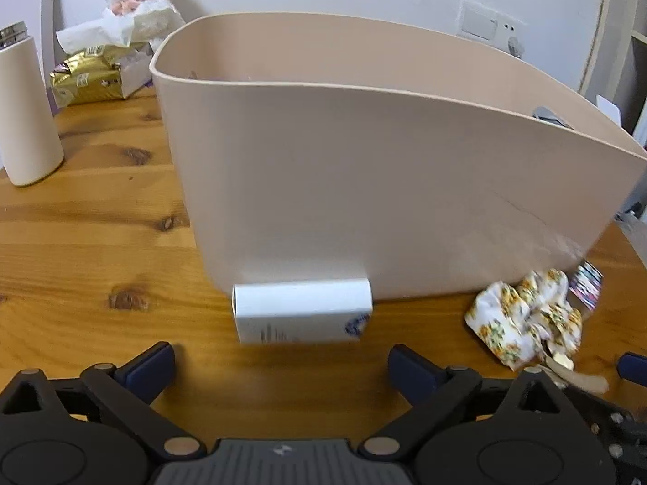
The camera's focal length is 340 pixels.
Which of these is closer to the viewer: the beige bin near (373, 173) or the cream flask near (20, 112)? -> beige bin
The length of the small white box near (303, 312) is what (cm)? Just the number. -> 5.9
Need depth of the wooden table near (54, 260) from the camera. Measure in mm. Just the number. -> 192
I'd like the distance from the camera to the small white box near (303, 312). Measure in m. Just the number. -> 0.140
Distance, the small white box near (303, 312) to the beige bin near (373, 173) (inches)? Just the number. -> 2.6
